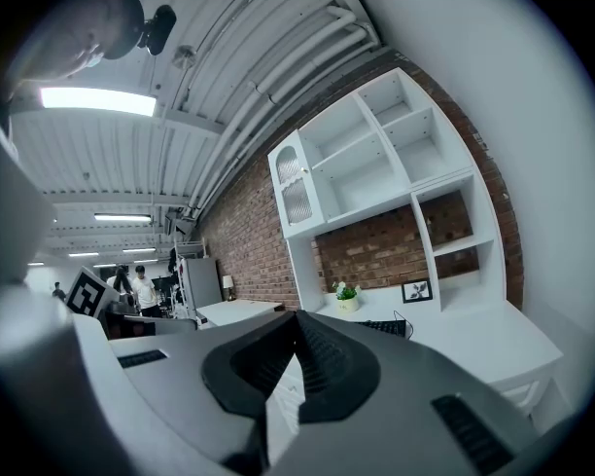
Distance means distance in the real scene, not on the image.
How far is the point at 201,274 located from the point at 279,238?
5.807 feet

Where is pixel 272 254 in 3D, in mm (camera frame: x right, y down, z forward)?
(-252, 168, 1468)

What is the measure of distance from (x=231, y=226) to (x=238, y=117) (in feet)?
4.653

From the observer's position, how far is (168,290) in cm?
305.0

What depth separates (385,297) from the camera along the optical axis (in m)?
0.722

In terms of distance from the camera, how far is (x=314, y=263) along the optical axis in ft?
3.386

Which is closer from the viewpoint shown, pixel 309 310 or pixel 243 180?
pixel 309 310

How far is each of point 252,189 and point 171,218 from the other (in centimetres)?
272.1

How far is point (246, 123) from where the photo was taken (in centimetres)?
143.6

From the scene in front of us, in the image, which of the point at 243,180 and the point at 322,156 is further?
the point at 243,180

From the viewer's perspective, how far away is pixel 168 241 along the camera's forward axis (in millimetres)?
3650

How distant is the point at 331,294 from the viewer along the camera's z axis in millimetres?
963

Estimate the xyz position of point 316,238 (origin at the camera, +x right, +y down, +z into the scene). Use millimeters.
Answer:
(147, 7, 1126)

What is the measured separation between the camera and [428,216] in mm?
638

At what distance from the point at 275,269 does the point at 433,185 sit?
4.466 ft

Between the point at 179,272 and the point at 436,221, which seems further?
the point at 179,272

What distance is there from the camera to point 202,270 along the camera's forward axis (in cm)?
224.0
